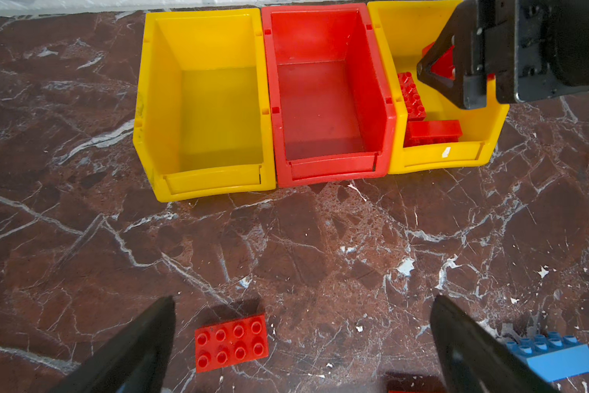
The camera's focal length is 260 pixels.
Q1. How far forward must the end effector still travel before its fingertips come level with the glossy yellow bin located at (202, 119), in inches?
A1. 9.8 in along the approach axis.

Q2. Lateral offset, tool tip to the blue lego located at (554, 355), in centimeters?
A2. Estimate: 23.2 cm right.

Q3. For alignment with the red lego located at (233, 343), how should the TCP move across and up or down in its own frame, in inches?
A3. It's 2.4 in left and 6.0 in down.

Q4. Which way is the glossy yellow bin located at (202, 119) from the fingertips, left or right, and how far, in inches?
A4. Around 4.7 in left.

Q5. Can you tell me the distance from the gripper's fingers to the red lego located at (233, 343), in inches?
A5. 7.2 in away.

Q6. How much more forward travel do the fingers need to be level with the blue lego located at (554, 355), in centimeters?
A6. I'd say 7.4 cm.

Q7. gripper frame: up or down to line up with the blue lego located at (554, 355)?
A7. You'd move down.

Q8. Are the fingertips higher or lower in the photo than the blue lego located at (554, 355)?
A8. The fingertips are higher in the photo.

